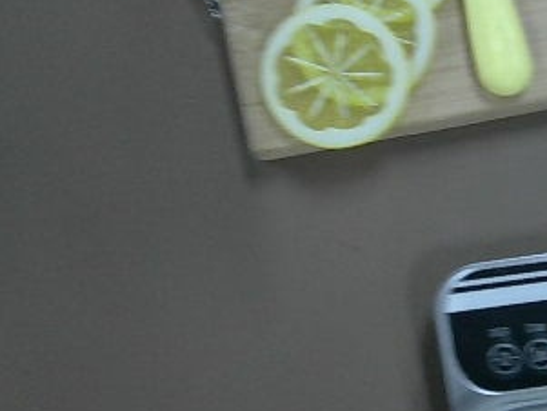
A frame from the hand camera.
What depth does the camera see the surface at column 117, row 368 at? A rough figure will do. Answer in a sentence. The surface at column 117, row 368 sits about 35 cm away.
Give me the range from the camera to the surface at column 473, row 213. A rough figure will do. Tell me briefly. Maybe 34 cm.
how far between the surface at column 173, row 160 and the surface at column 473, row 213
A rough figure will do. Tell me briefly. About 12 cm.
